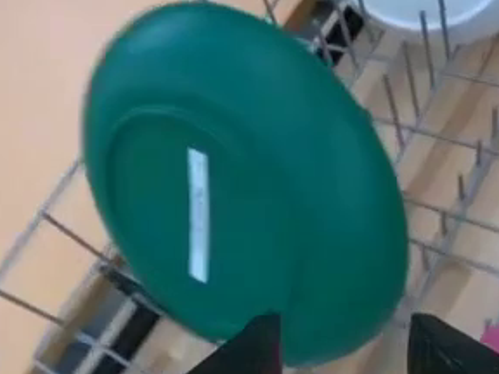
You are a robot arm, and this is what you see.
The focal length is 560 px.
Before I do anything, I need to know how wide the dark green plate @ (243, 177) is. Roughly 22.3cm
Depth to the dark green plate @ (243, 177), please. Roughly 29.8cm
